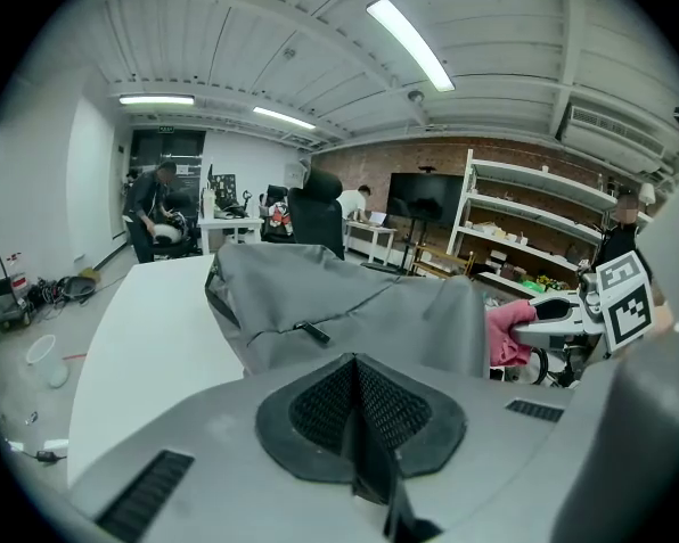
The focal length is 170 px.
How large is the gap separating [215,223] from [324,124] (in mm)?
3423

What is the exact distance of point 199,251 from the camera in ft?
7.222

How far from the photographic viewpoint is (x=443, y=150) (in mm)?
2238

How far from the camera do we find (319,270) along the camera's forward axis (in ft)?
1.225

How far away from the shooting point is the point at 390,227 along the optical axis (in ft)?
10.506

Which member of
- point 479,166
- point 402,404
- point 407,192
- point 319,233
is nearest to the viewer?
point 402,404

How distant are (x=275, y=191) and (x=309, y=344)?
2.729 meters

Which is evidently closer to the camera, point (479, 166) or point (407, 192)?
point (479, 166)

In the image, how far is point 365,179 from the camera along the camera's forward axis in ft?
11.614

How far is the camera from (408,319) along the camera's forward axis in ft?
0.683

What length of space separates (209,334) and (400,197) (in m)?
2.994

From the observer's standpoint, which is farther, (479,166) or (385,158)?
(385,158)

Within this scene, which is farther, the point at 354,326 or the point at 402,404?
the point at 354,326

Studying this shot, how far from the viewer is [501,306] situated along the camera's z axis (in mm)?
183

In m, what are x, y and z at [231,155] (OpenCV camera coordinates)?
(-2.774, -2.922, 3.530)

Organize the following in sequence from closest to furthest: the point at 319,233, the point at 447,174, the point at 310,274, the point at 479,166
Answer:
the point at 310,274, the point at 319,233, the point at 479,166, the point at 447,174

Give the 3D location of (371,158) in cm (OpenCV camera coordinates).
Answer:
(67.7, -246.4, 331.5)

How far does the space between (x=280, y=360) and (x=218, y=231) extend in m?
2.720

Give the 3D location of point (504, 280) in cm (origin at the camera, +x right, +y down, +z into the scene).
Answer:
(184.3, 10.9, 146.3)

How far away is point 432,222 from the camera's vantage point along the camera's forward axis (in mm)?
2337

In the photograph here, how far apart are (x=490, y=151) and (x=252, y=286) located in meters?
3.312

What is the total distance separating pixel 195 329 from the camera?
240 millimetres

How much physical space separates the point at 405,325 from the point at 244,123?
16.955ft
